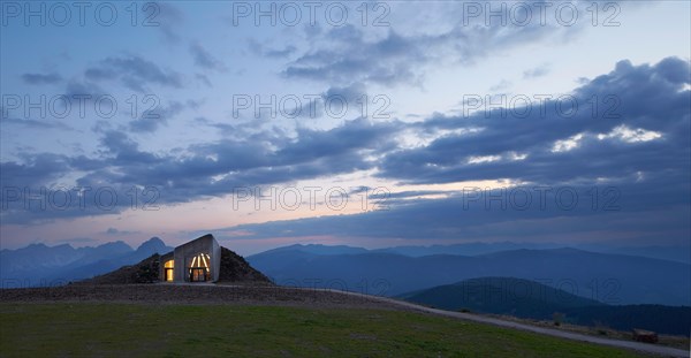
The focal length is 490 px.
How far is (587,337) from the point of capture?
31625 mm

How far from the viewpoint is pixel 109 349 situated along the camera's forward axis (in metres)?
17.3

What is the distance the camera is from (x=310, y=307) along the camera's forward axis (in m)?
31.7

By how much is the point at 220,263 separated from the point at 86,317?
33657mm

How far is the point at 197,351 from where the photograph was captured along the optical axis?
58.4 ft

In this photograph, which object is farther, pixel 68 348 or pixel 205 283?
pixel 205 283

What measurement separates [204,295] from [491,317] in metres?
22.0

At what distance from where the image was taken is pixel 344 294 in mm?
43188

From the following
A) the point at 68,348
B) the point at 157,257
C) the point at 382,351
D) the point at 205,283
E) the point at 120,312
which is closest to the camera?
the point at 68,348

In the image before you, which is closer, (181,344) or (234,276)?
(181,344)

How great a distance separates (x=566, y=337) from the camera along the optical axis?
30594 millimetres

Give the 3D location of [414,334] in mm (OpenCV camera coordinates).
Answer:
(3613, 8197, 25625)

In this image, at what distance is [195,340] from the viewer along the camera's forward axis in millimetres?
19625

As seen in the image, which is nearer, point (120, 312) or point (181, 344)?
point (181, 344)

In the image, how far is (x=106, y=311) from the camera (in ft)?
83.4

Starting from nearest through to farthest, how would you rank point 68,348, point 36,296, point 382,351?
point 68,348 → point 382,351 → point 36,296

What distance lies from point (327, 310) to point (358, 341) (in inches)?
345

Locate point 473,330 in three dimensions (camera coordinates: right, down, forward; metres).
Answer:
(7.68, 9.09, 29.06)

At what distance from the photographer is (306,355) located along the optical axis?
19375 mm

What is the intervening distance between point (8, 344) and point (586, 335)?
32.5 m

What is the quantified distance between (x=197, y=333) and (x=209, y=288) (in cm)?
1869

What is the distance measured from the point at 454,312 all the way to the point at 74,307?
27.5m

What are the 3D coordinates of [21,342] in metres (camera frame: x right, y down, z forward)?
(-11.66, 5.88, 17.48)
